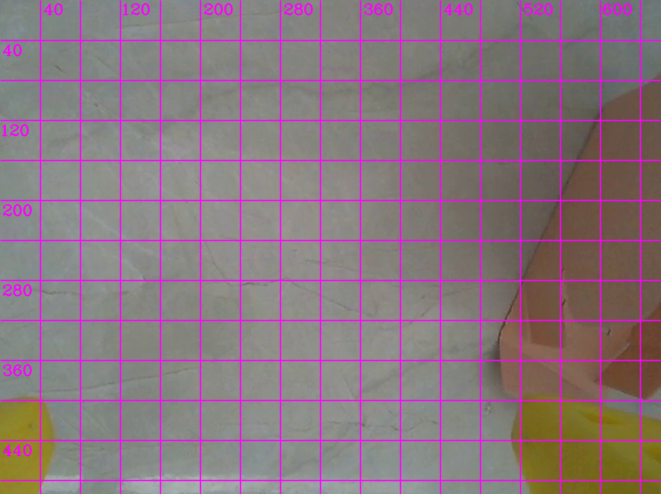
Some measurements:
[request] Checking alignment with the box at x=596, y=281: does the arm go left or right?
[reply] Pretty sure it's right.
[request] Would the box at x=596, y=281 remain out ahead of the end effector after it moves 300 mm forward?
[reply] no
